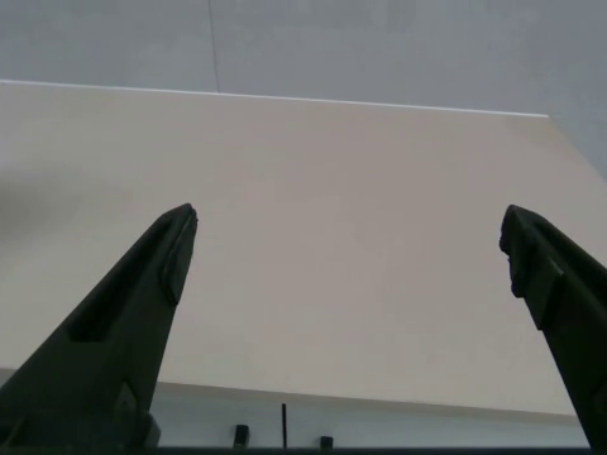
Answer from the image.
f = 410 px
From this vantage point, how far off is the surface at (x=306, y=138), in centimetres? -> Approximately 60.3 cm.
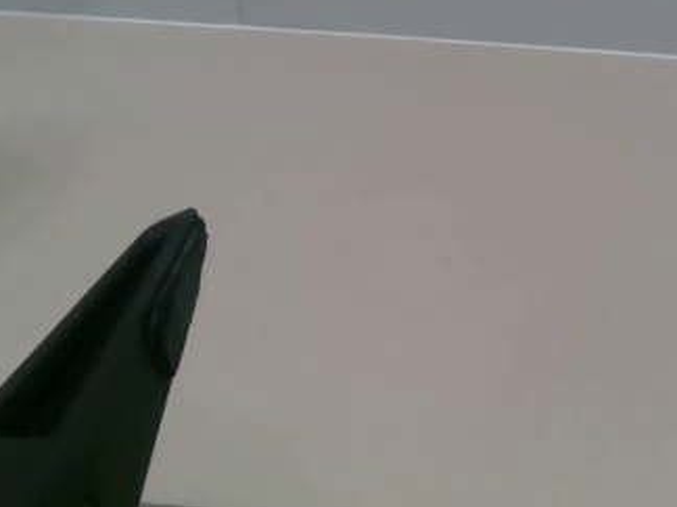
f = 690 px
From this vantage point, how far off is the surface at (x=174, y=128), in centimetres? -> Approximately 57.4 cm.
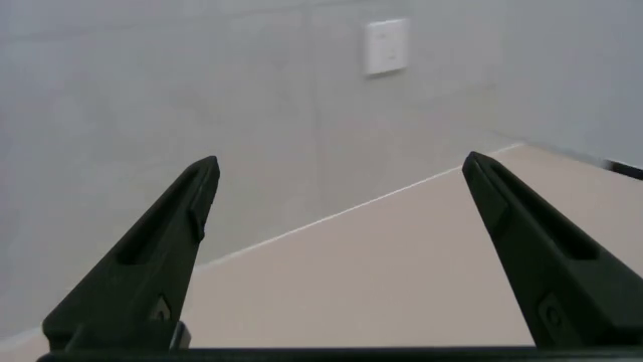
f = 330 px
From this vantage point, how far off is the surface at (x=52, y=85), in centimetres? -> Approximately 39.9 cm.
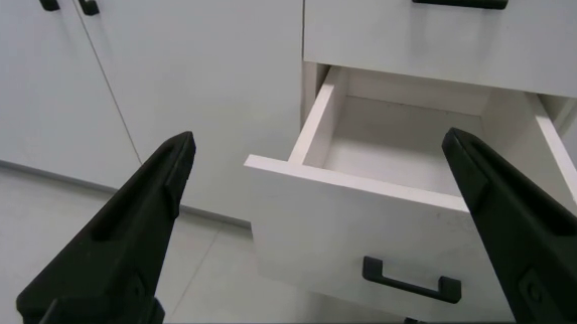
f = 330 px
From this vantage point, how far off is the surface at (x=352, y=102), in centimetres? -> Approximately 67.9 cm.
